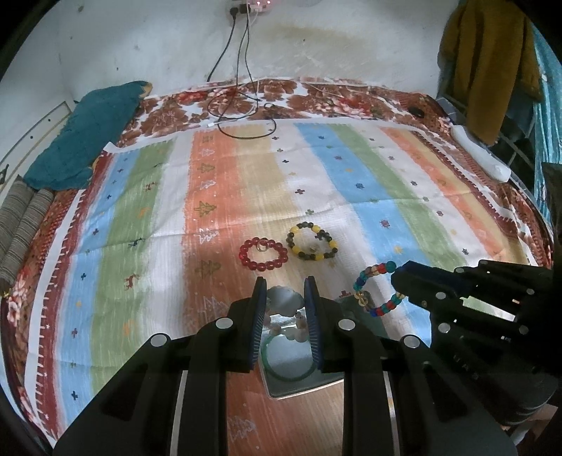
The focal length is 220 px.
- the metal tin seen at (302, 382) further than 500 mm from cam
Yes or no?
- No
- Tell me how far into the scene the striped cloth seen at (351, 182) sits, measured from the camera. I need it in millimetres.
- About 464 mm
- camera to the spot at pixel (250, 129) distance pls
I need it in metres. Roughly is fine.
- About 0.60 m
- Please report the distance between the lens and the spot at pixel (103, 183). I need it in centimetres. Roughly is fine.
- About 43 cm
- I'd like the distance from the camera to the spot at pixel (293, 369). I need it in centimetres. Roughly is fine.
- About 23 cm
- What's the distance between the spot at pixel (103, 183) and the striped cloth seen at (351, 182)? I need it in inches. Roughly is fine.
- About 26 in
